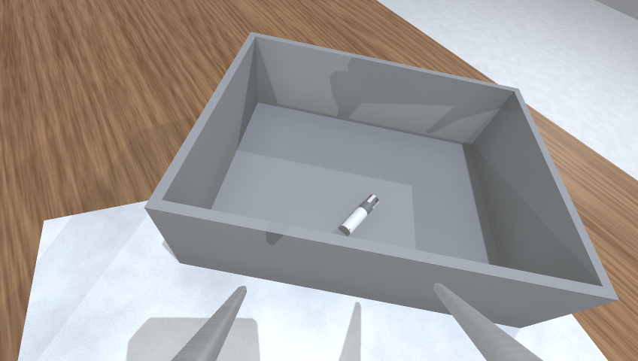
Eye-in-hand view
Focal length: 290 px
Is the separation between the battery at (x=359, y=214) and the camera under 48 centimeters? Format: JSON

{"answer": true}

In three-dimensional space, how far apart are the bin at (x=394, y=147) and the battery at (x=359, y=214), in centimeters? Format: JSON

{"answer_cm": 10.5}

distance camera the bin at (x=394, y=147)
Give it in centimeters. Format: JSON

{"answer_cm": 31.1}

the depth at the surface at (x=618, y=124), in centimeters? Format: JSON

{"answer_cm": 173.1}

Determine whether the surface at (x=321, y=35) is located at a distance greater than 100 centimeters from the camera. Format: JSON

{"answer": false}

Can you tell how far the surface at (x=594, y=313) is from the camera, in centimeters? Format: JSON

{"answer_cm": 23.4}

